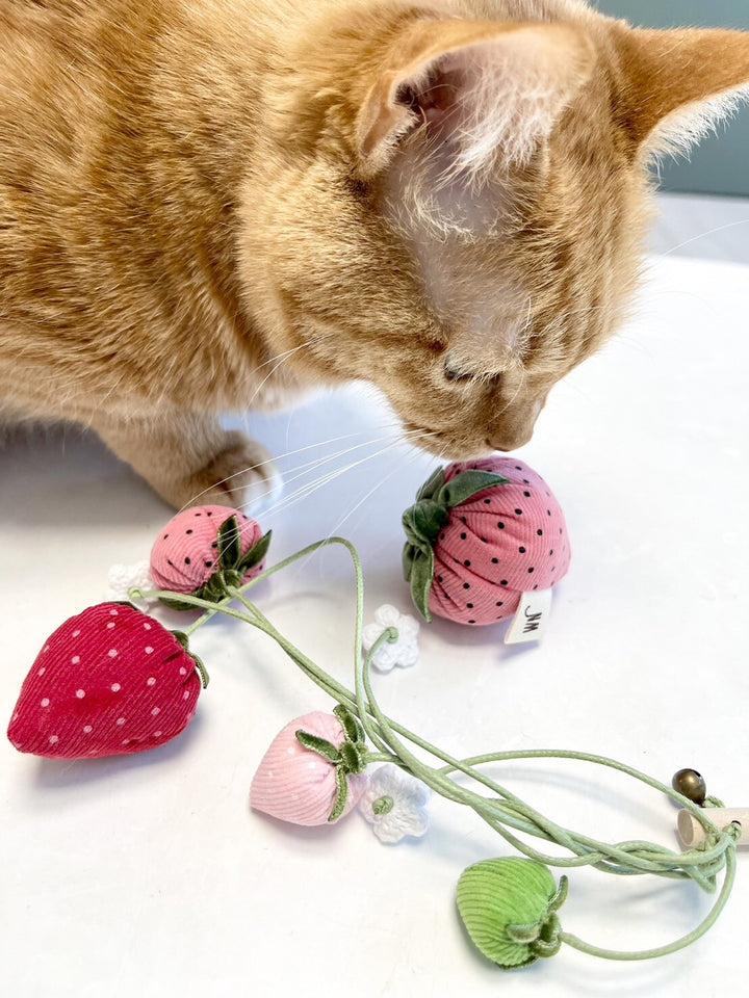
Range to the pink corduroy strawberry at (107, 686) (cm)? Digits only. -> 36.9
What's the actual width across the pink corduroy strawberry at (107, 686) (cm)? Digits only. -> 4.5
